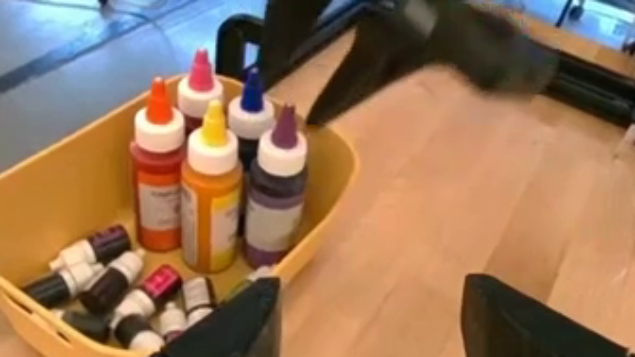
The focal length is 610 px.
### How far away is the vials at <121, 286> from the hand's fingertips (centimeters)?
From the fingertips, the distance to the vials at <121, 286> comes to 28.1 cm.

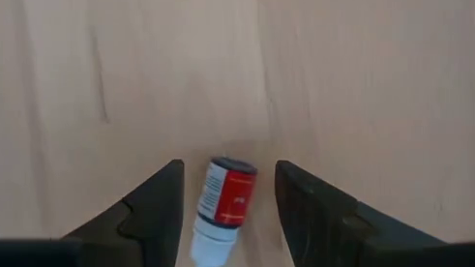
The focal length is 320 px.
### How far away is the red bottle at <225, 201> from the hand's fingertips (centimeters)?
From the fingertips, the distance to the red bottle at <225, 201> comes to 1.1 cm.

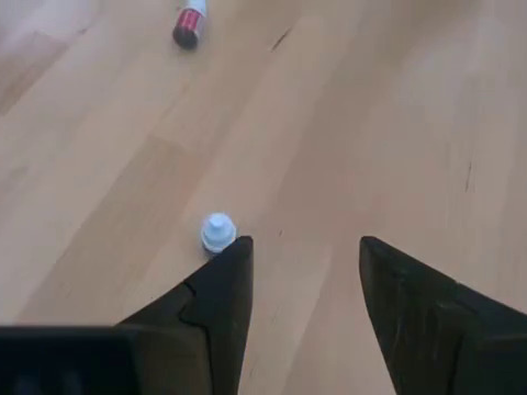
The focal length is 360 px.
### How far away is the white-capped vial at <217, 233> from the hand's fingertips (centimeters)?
From the fingertips, the distance to the white-capped vial at <217, 233> comes to 8.1 cm.

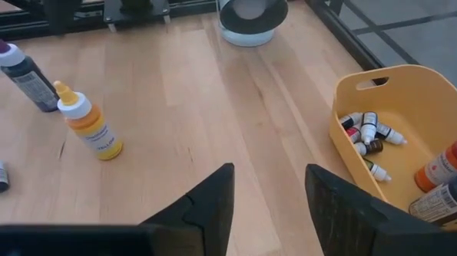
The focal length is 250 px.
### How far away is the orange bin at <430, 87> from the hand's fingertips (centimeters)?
From the fingertips, the distance to the orange bin at <430, 87> comes to 31.9 cm.

